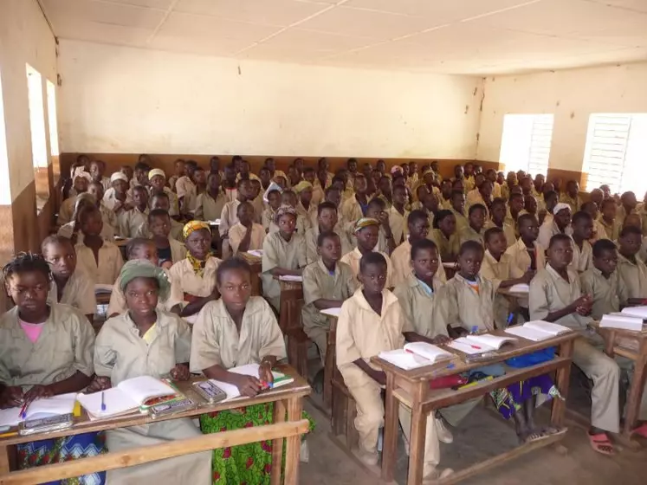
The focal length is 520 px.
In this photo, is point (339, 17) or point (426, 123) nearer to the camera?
point (339, 17)

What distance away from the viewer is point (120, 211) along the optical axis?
19.5 ft

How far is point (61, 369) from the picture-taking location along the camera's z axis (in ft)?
8.20

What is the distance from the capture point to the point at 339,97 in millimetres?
10711

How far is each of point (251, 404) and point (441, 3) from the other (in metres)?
4.13

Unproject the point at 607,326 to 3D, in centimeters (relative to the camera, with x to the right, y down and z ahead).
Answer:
(180, 54, 329)

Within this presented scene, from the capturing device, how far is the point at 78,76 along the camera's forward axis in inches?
336

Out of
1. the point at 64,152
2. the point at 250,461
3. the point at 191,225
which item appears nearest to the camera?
the point at 250,461

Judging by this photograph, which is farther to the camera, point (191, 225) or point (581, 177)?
point (581, 177)

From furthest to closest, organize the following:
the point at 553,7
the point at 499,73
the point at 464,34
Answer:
1. the point at 499,73
2. the point at 464,34
3. the point at 553,7

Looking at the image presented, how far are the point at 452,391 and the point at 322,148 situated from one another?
8622 millimetres

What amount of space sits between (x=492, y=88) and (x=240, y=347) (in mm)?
10709

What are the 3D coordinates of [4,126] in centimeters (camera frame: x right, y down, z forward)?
(-218, -80, 355)

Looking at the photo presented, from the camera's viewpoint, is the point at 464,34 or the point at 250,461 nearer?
the point at 250,461

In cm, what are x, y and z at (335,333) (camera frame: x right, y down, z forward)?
(8, 58, 329)

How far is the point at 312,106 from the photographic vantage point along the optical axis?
10516 millimetres

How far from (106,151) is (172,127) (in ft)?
4.01

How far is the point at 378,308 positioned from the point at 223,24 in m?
4.63

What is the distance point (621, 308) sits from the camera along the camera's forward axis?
4234 mm

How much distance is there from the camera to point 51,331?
8.07 ft

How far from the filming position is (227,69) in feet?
31.4

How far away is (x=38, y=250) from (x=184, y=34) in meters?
3.74

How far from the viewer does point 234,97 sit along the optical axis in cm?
977
